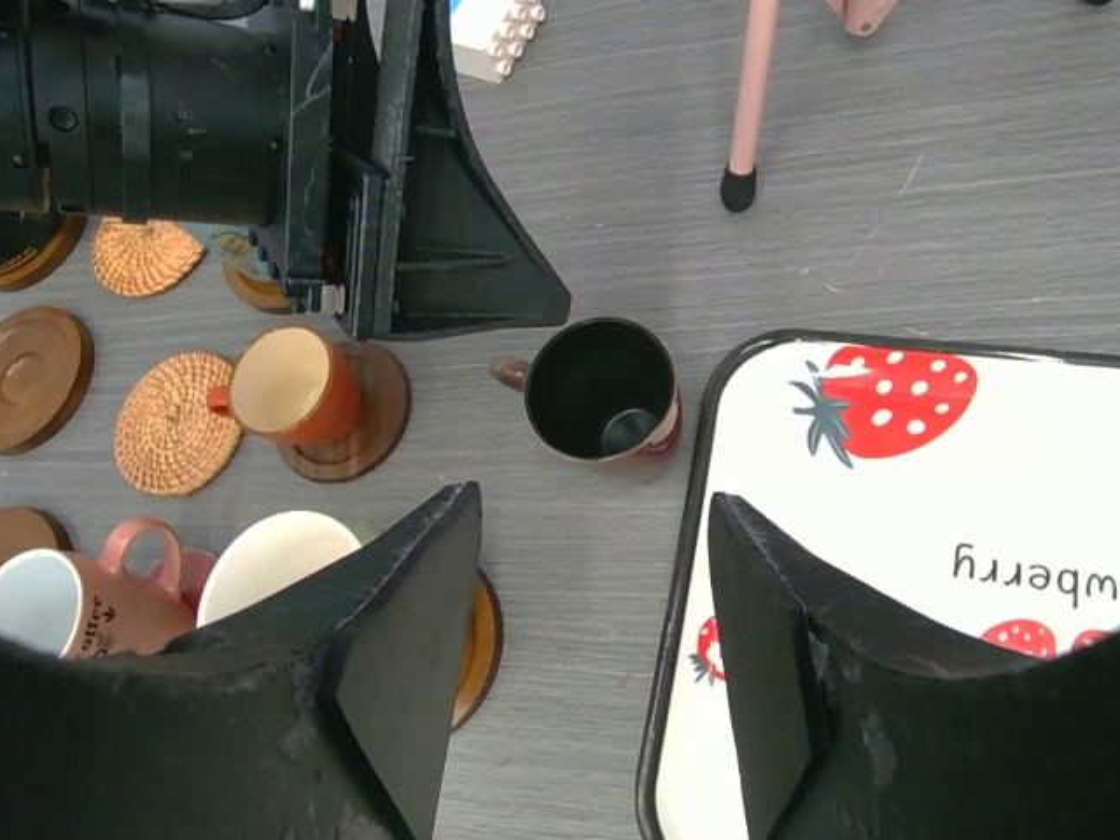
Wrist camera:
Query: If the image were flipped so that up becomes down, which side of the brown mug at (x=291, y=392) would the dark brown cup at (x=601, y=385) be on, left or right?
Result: right
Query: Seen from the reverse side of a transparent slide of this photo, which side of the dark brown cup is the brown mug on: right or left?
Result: right
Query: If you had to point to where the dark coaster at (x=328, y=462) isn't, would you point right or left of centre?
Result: right
